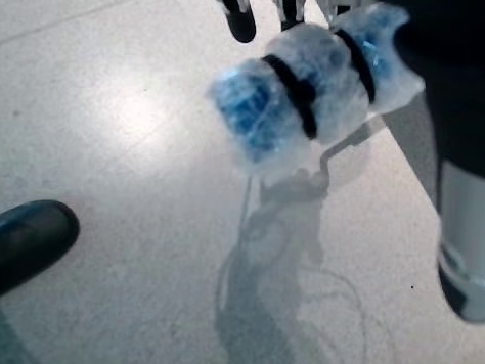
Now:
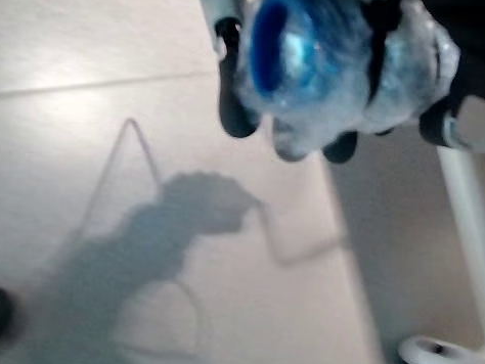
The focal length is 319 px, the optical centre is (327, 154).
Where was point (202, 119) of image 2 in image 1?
[187, 24]
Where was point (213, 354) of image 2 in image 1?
[265, 241]
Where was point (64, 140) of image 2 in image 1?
[65, 69]
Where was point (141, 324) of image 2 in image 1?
[188, 222]
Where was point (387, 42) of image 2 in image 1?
moved
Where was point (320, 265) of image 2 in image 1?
[354, 146]
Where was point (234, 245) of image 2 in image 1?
hidden
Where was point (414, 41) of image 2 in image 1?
moved
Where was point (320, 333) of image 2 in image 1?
[372, 211]
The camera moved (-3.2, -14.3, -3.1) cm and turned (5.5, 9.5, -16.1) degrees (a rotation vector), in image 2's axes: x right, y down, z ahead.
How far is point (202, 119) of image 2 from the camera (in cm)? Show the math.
In image 1: (187, 24)
Lens distortion: small
Corrected for the turn = (187, 24) rotated by (-5.5, -9.5, 16.1) degrees = (167, 7)
Disparity in y = 7 - 119 = -112 px
Pixels from centre = 7 - 154 = -147 px
Depth = (focal length * move down - pixels from centre * move ahead) / disparity = (319 * (-14.3) - (-147) * (-3.1)) / (-112) = (-4561.7 - 455.7) / (-112) = -5017.4 / (-112) = 44.8 cm
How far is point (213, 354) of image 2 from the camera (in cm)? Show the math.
In image 1: (265, 241)
Lens distortion: small
Corrected for the turn = (265, 241) rotated by (-5.5, -9.5, 16.1) degrees = (177, 250)
Disparity in y = 250 - 354 = -104 px
Pixels from centre = 250 - 154 = 96 px
Depth = (focal length * move down - pixels from centre * move ahead) / disparity = (319 * (-14.3) - 96 * (-3.1)) / (-104) = (-4561.7 - (-297.6)) / (-104) = -4264.1 / (-104) = 41.0 cm
